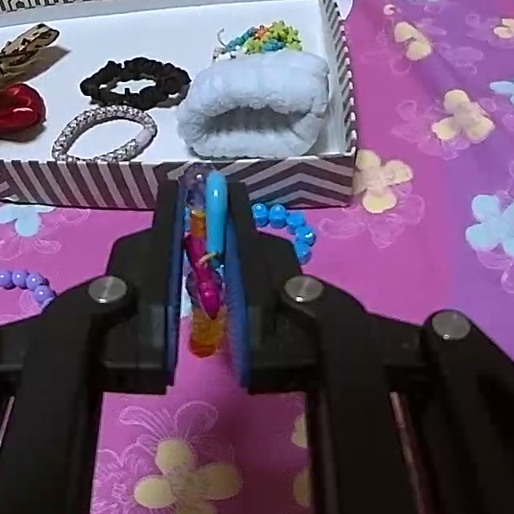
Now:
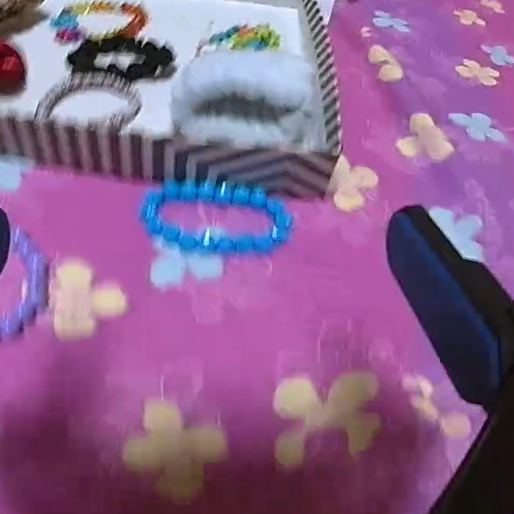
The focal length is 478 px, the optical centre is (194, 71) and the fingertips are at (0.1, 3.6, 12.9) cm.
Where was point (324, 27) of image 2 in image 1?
[339, 14]
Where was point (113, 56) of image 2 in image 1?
[129, 82]
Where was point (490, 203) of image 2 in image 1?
out of view
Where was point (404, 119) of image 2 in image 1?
[438, 99]
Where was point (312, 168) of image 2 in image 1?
[327, 173]
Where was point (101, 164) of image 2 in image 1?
[115, 197]
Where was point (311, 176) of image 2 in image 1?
[328, 183]
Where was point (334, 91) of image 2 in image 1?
[349, 84]
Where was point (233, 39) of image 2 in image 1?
[248, 43]
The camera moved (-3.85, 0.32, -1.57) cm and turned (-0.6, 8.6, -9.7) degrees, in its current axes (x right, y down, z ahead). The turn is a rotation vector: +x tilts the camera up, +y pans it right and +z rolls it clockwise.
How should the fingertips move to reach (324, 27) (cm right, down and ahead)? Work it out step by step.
Match in image 1: (339, 14)
Lens distortion: small
With the camera's turn undone = (339, 14) rotated by (0.6, -8.6, 9.7) degrees = (272, 29)
Shift in x = 272 - 324 = -52 px
Pixels from centre = 272 - 194 = 78 px
Depth = (focal length × move right - pixels from centre × move ahead) / shift = (478 × (-3.85) - 78 × (-1.57)) / (-52) = (-1840.3 - (-122.46)) / (-52) = -1717.84 / (-52) = 33.0 cm
Right of the camera ≈ 9.3 cm
Down from the camera ≈ -3.1 cm
Offset = (right, down, depth) - fingertips = (9.3, -3.1, 33.0) - (0.1, 3.6, 12.9) = (9.2, -6.7, 20.1) cm
Between the fingers? no
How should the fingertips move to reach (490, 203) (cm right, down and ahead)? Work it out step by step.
Match in image 1: out of view, so can't triangulate
Estimated depth ≈ 22.3 cm
Right of the camera ≈ 16.6 cm
Down from the camera ≈ 7.4 cm
Offset = (right, down, depth) - fingertips = (16.6, 7.4, 22.3) - (0.1, 3.6, 12.9) = (16.5, 3.8, 9.4) cm
Between the fingers? no
